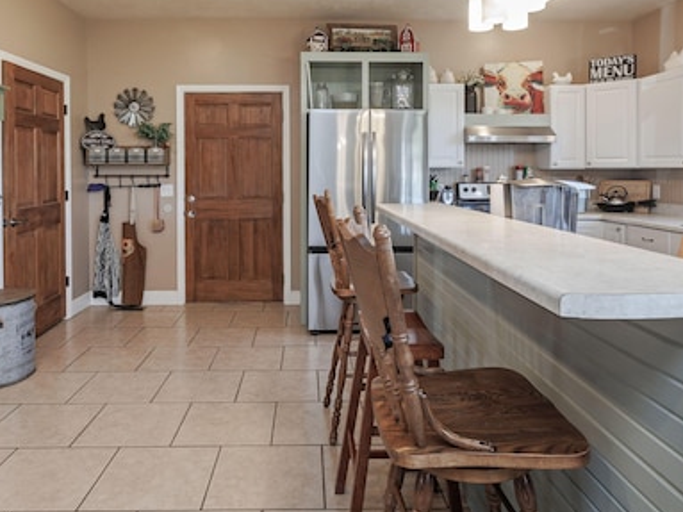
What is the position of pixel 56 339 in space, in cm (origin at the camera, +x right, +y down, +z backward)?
(-220, 64, -442)

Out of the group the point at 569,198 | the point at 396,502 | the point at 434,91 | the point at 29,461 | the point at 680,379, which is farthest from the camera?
the point at 434,91

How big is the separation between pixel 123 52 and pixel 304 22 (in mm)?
1730

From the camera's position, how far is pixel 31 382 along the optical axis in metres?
3.52

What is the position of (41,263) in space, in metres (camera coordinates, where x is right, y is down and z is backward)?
(-2.38, 0.05, -4.51)

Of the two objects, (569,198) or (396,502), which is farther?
(569,198)

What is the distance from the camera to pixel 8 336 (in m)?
3.44

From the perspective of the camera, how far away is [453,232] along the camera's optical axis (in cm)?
187

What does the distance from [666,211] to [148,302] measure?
481 centimetres

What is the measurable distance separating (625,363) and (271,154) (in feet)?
15.1

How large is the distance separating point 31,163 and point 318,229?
7.40 ft

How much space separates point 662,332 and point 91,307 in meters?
5.25

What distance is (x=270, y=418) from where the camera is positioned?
3.06m

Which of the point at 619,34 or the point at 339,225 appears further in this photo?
the point at 619,34

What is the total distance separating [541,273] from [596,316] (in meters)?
0.19

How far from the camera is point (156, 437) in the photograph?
2822mm

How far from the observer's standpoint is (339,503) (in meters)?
2.30

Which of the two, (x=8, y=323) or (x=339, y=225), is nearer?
(x=339, y=225)

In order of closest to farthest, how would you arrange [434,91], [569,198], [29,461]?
[29,461] → [569,198] → [434,91]

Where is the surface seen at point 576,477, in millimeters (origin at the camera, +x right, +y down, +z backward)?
(560, 525, -1460)

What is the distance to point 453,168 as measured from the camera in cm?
556

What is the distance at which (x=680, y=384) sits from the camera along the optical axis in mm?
1066

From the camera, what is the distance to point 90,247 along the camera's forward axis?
5438 millimetres
